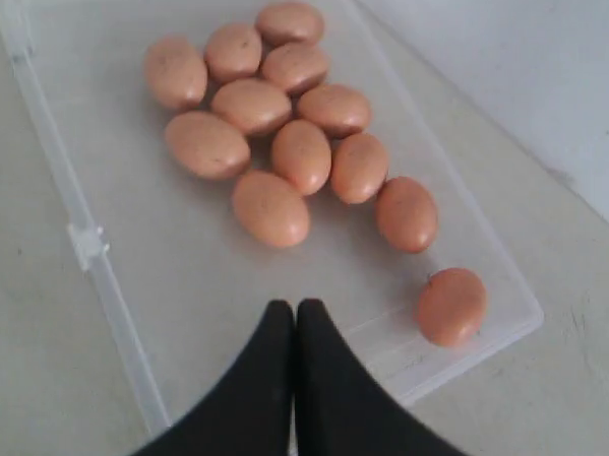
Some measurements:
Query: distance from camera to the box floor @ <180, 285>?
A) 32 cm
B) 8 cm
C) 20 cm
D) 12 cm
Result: A
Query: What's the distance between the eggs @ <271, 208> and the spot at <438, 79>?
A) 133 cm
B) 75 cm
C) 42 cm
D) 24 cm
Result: D
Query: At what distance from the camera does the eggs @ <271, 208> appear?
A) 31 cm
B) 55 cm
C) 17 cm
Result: A
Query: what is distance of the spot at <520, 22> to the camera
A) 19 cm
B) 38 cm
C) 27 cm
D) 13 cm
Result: B
